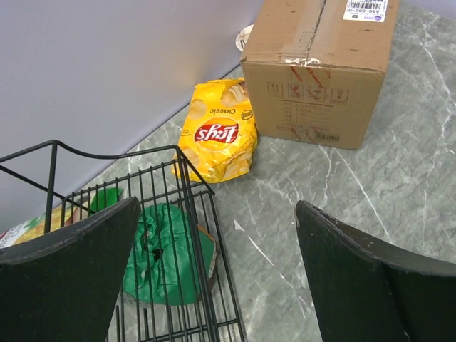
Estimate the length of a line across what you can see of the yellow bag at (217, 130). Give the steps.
Physical size: about 14.5 cm
Opposite edges: (180, 139), (253, 123)
Apparent size = sqrt((253 - 180)^2 + (139 - 123)^2) = 75 px
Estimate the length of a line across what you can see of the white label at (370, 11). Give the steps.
Physical size: about 5.1 cm
Opposite edges: (345, 11), (386, 11)
Apparent size = 386 - 345 = 41 px
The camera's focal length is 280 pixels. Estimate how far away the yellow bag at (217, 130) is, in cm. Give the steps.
Depth = focal length * physical size / apparent size = 280 * 14.5 / 75 = 54.1 cm
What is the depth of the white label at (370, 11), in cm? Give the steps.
Depth = focal length * physical size / apparent size = 280 * 5.1 / 41 = 34.8 cm
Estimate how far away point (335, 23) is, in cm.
36.7
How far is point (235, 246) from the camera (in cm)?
45.9
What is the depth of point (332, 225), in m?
0.10
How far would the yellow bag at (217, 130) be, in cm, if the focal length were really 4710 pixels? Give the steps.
Depth = focal length * physical size / apparent size = 4710 * 14.5 / 75 = 910.6 cm
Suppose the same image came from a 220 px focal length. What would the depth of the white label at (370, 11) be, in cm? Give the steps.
Depth = focal length * physical size / apparent size = 220 * 5.1 / 41 = 27.4 cm
